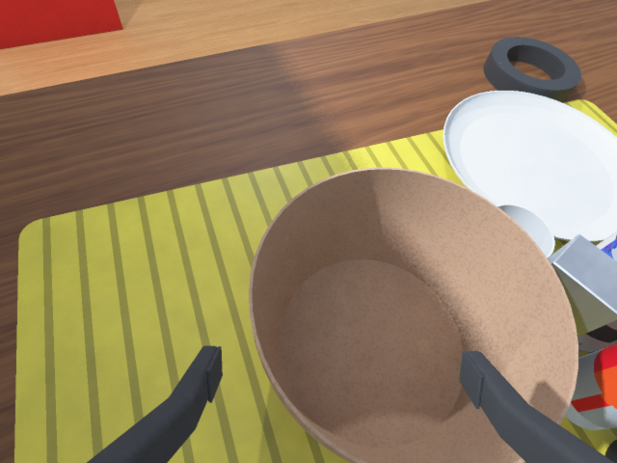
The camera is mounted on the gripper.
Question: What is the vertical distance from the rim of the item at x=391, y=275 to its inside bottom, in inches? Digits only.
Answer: 4

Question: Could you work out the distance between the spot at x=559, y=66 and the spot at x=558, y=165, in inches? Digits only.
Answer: 7

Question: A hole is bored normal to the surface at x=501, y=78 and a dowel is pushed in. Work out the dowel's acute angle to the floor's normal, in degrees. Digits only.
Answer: 90

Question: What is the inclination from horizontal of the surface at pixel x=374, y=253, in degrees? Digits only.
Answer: 72

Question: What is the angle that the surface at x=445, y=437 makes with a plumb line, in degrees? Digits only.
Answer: 16

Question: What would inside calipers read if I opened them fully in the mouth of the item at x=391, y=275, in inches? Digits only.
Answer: 7

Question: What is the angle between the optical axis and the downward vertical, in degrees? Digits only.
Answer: 33

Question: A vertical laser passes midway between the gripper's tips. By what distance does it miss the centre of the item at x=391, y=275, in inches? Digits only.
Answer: 3

